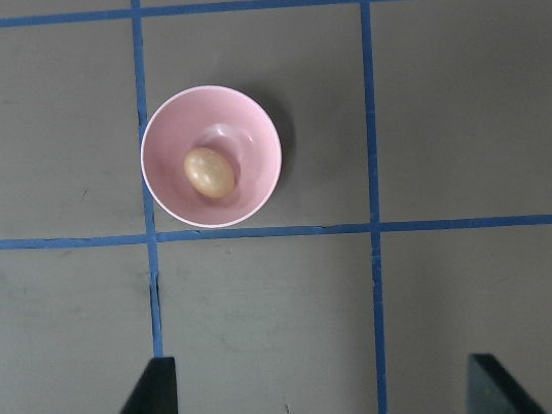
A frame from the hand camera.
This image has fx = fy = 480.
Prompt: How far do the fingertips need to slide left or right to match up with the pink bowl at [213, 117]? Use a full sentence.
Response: Laterally, the pink bowl at [213, 117] lies away from the gripper tips by 3.2 in left.

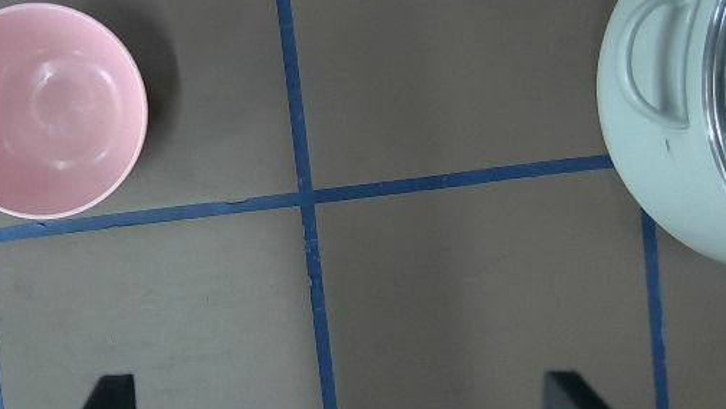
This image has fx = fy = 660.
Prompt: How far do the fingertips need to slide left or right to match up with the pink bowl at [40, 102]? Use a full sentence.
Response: Laterally, the pink bowl at [40, 102] lies away from the gripper tips by 7.1 in left.

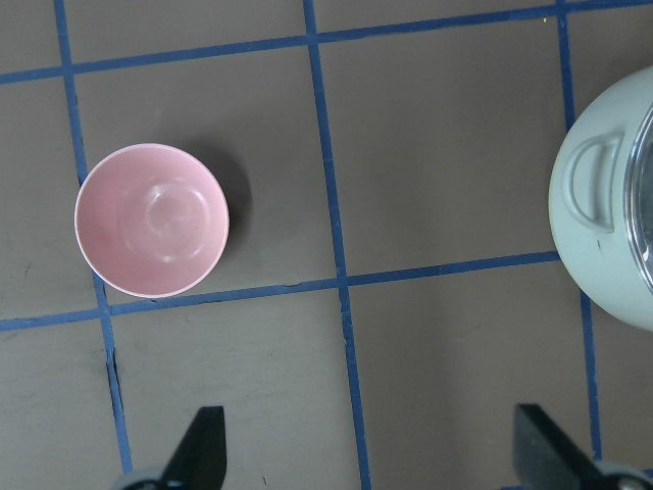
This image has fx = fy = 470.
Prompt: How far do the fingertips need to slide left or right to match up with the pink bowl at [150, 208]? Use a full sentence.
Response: Laterally, the pink bowl at [150, 208] lies away from the gripper tips by 7.3 in left.

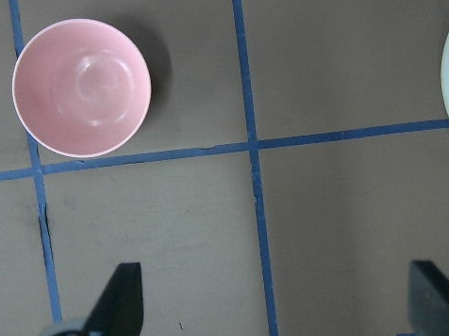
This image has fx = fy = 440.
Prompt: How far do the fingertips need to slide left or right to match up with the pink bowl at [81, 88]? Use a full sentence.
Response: Laterally, the pink bowl at [81, 88] lies away from the gripper tips by 7.1 in left.

